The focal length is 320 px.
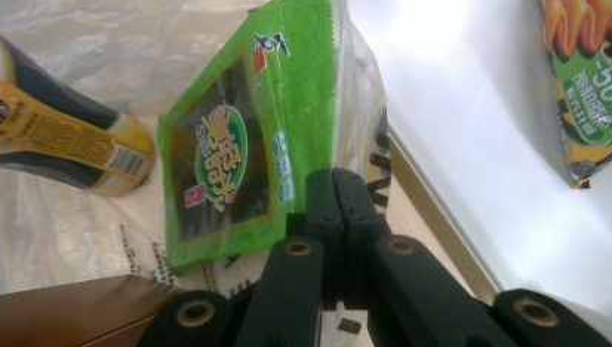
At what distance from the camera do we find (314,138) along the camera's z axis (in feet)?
0.373

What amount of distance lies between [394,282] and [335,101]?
0.068 m

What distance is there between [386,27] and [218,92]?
0.458 ft

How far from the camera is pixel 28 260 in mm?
225

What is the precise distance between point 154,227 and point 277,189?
14.1 centimetres

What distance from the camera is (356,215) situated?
8.0cm

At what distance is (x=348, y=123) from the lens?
12.9 cm

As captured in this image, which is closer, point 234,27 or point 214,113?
point 214,113

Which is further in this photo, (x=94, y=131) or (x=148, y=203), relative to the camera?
(x=148, y=203)

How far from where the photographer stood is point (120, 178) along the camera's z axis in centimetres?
20.8

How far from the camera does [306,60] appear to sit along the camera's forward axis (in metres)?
0.119

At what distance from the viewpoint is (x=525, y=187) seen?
0.684 feet

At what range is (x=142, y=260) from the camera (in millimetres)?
218

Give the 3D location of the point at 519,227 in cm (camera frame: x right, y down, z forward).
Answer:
(13.5, 3.4, 20.4)

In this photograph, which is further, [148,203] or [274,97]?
[148,203]

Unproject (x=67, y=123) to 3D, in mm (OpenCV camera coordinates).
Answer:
(-119, -25, 158)

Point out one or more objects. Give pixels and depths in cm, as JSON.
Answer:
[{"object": "packet", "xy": [233, 144], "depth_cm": 16.1}]

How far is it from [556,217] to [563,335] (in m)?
0.195
